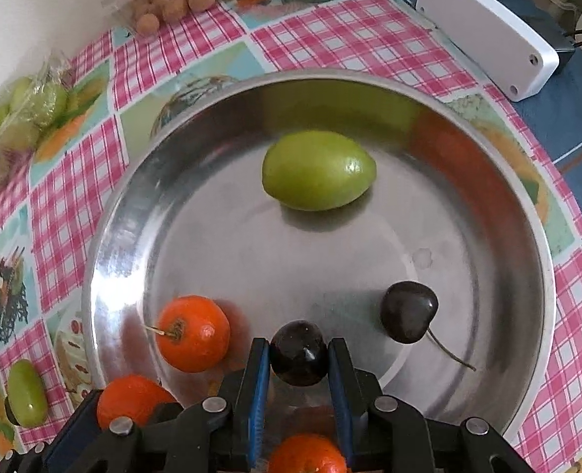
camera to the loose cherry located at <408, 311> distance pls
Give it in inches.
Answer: 5 inches
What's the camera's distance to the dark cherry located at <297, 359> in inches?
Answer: 4 inches
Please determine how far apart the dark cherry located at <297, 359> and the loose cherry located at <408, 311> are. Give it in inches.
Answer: 2 inches
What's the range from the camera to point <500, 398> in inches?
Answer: 4 inches
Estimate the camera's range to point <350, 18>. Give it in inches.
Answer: 8 inches
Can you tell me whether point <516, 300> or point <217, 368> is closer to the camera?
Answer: Point <516, 300>
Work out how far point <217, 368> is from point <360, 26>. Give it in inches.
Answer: 10 inches
